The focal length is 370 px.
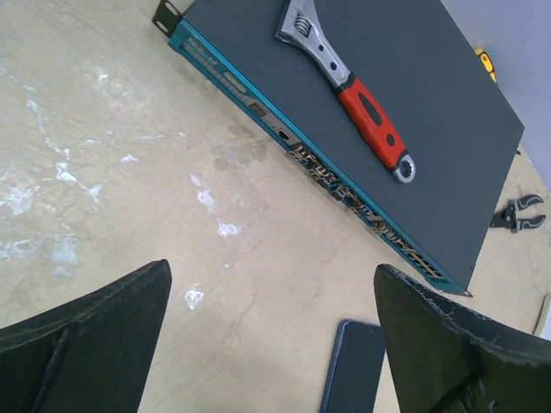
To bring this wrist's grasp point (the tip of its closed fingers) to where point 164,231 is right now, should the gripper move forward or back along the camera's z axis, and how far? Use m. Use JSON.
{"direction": "forward", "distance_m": 0.178}

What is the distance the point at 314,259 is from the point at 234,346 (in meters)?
0.12

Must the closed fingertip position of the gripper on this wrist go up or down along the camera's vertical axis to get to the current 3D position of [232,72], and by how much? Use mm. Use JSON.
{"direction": "up", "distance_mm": 140}

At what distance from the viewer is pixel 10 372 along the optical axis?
0.07 m

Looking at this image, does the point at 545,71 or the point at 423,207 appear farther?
the point at 545,71

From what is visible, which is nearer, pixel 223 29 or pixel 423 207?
pixel 223 29

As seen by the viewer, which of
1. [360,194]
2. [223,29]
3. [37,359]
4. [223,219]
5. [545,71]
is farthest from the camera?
[545,71]

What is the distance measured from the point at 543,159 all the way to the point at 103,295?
29.37 inches

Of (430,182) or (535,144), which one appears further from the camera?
(535,144)

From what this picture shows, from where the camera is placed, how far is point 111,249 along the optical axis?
1.001 ft

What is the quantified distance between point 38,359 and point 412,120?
1.404 ft

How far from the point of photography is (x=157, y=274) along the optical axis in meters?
0.14

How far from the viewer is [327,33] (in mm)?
367

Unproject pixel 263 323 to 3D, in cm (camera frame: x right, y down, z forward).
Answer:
(-1.2, 11.6, 36.7)

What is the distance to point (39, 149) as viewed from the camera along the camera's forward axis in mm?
285

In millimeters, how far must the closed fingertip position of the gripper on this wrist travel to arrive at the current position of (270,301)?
235

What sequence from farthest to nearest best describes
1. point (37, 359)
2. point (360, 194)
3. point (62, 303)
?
point (360, 194) → point (62, 303) → point (37, 359)

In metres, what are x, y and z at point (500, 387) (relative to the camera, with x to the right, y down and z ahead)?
(0.038, 0.031, 0.060)

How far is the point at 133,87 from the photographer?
1.049 ft

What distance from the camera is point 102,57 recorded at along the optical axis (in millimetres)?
310

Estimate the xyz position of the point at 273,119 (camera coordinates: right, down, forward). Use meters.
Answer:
(-0.002, -0.082, 0.351)

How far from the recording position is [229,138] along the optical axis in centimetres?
36.0

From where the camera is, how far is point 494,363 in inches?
2.43

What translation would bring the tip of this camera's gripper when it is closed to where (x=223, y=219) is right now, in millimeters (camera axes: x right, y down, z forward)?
(-47, -13, 204)

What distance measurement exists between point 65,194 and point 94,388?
237 millimetres

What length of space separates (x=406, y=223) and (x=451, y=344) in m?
0.35

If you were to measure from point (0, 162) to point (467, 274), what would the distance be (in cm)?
49.6
